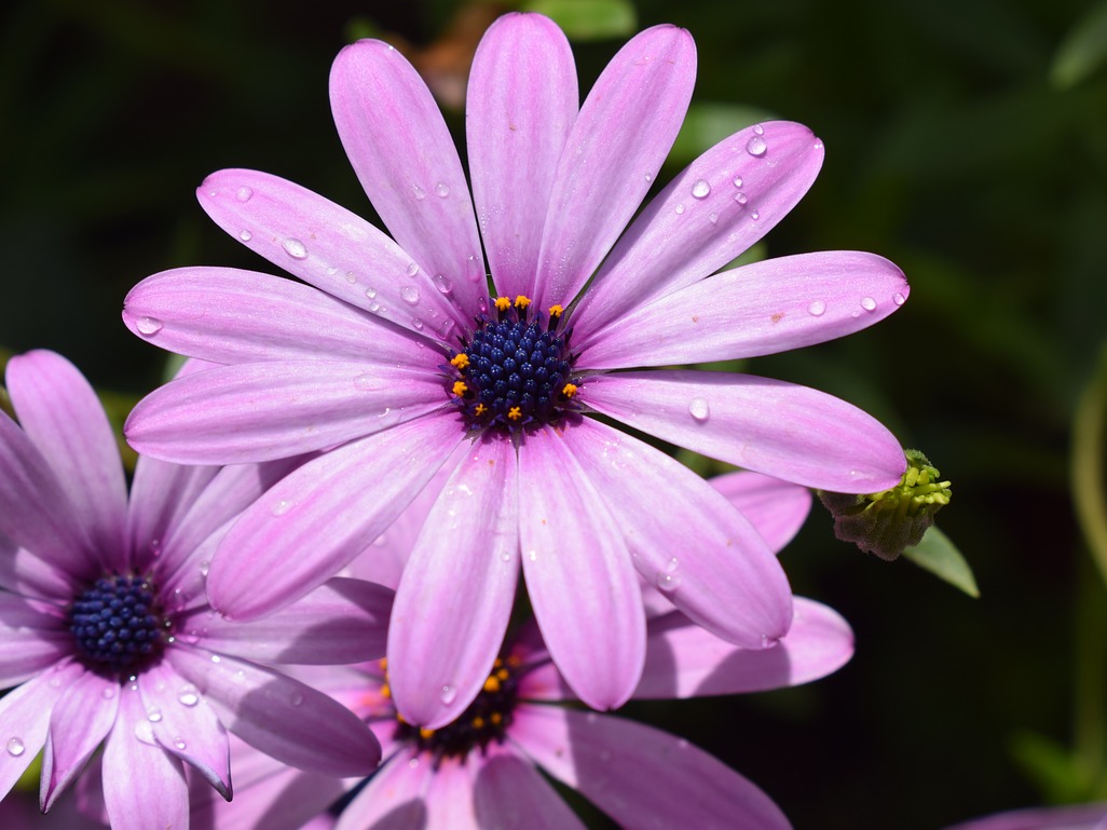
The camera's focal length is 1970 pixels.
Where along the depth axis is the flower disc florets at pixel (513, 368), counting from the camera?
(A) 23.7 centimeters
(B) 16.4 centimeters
B
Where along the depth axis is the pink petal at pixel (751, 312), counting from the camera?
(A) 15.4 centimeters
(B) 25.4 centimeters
A
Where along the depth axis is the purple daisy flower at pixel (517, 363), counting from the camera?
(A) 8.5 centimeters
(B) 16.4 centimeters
B
